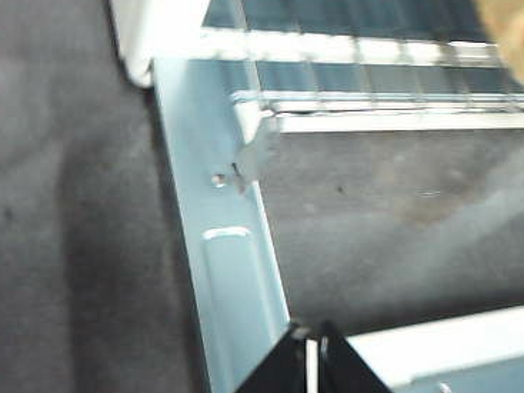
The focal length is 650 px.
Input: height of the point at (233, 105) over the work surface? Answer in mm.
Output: Roughly 42 mm
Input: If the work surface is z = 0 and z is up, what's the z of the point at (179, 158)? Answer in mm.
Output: Roughly 41 mm
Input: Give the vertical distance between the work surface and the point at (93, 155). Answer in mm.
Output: Roughly 0 mm
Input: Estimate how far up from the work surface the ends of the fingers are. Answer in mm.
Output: Roughly 132 mm
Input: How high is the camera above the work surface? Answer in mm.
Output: Roughly 251 mm
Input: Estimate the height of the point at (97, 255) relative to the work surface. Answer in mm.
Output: Roughly 0 mm
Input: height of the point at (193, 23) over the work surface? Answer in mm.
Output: Roughly 63 mm
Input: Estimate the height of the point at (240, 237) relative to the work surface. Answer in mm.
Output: Roughly 42 mm
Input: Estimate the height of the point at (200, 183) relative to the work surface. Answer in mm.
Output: Roughly 41 mm
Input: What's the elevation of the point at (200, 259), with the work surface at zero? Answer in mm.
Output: Roughly 41 mm
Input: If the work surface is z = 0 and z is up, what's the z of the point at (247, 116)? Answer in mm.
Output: Roughly 42 mm
